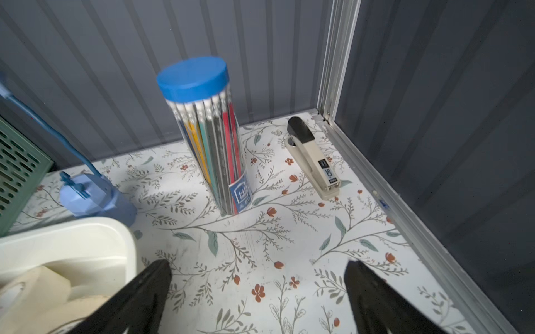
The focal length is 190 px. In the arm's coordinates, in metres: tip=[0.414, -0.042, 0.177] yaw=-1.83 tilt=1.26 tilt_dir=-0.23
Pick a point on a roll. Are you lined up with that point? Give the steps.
Roll: pixel (39, 290)
Where the gripper would land if lowered vertically: (273, 326)
Offset right in the picture ≈ -0.244 m
Offset up in the picture ≈ 0.020 m
Picture right, in the arm's axes = (cos(yaw), sin(yaw)) = (cos(-1.83), sin(-1.83)) = (-0.256, -0.967)
Picture up, in the arm's axes = (-sin(yaw), cos(yaw)) = (0.967, -0.256)
Move = offset right × picture right + offset up × picture up = -0.244 × (-0.256, -0.967) + 0.020 × (0.967, -0.256) = (0.082, 0.231) m
New position = tip + move = (0.414, -0.042) + (0.082, 0.231) = (0.496, 0.189) m
Length of the move = √(0.082² + 0.231²) = 0.245 m
Lined up (within 0.02 m)? 0.245 ≥ 0.02, so no
